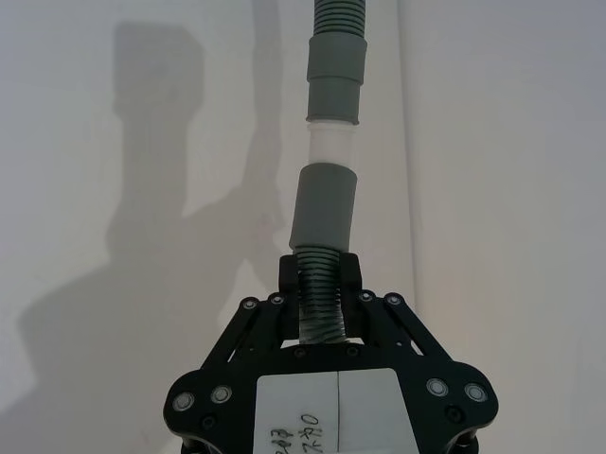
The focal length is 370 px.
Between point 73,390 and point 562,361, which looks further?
point 562,361

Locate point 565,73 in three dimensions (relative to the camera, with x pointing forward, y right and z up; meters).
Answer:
(0.305, 0.216, 0.127)

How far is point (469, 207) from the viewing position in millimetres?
368

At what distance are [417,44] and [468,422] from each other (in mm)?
338

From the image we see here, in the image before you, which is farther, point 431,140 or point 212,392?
point 431,140

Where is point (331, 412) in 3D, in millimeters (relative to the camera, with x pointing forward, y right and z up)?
(94, 7, -47)

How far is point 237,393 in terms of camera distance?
0.10 meters

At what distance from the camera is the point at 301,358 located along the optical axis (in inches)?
4.42

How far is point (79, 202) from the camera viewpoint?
0.596 feet

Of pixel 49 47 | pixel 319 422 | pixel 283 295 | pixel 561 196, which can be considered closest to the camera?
pixel 319 422

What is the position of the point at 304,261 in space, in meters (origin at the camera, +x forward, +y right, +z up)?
(0.163, 0.000, -0.015)

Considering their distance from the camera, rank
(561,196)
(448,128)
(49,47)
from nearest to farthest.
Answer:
(49,47) < (561,196) < (448,128)

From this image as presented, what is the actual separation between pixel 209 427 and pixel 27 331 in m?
0.13

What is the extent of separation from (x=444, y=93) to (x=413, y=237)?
147mm

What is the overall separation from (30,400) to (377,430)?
167 mm

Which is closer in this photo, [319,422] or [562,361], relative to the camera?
[319,422]

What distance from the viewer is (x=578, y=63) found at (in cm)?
29.9

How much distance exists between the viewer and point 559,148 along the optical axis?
312 millimetres

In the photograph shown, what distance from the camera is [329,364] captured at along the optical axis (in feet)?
0.36

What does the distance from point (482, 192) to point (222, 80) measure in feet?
0.87

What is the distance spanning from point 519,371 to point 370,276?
0.19m

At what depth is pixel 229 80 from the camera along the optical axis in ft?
0.75

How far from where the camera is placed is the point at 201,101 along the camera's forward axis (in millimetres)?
219
